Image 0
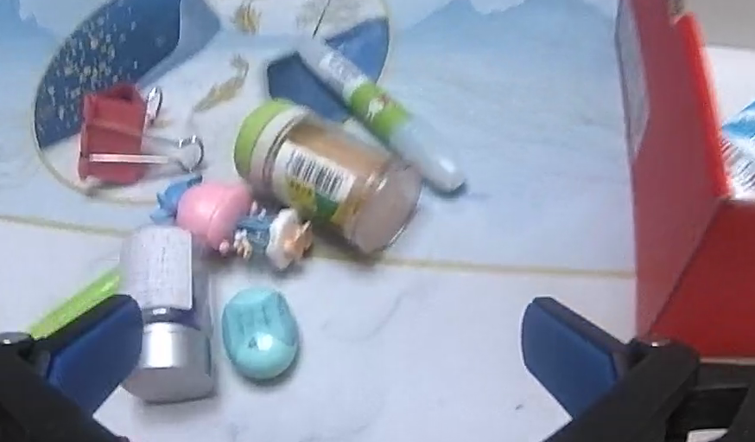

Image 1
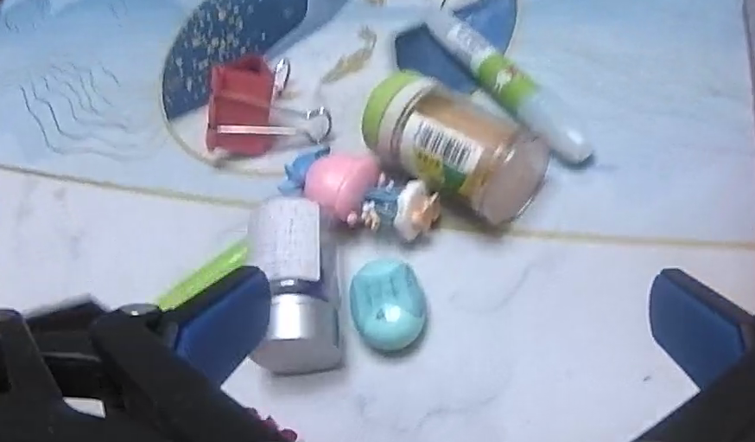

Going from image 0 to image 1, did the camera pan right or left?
left
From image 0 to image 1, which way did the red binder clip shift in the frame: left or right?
right
